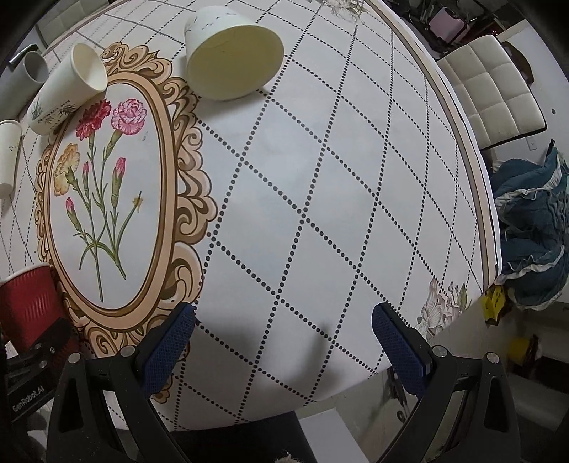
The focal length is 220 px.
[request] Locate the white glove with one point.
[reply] White glove not visible.
